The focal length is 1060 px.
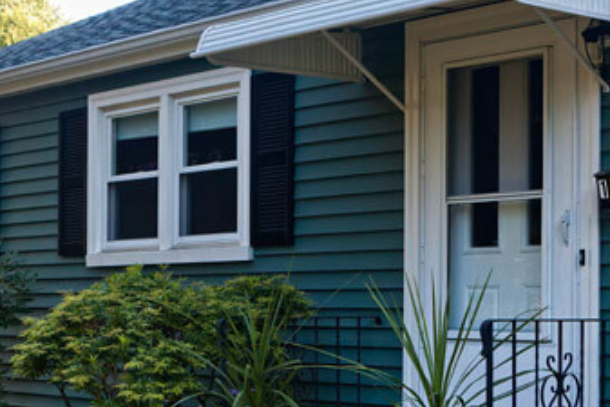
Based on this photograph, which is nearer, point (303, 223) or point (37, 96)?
point (303, 223)

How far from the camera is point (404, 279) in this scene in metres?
5.68

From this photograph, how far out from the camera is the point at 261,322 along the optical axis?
5.68 meters

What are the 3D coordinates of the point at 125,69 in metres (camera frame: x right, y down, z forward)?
(-1.26, -0.94, 7.46)

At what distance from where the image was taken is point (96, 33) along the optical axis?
338 inches

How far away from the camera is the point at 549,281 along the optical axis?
511 cm

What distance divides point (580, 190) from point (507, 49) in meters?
0.83

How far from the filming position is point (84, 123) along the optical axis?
7.84 m

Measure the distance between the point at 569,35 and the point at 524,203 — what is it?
84 centimetres

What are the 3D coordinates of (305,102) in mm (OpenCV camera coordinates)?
(-2, -599, 6329)

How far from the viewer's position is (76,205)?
7.82 meters

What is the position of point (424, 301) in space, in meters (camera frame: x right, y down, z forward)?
(0.62, 0.51, 5.59)

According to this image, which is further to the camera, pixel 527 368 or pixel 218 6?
pixel 218 6

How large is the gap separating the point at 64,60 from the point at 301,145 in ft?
7.52

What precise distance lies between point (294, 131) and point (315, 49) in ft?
2.14

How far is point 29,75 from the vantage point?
8.04m

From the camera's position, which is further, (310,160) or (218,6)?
(218,6)

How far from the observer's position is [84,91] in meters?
7.87

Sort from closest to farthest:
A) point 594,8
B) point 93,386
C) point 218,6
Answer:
point 594,8, point 93,386, point 218,6

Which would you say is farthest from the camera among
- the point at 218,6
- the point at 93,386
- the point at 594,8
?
the point at 218,6

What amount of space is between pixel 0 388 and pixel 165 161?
2.40m

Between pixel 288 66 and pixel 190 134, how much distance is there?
4.98 ft

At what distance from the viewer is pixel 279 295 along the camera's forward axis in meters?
5.76
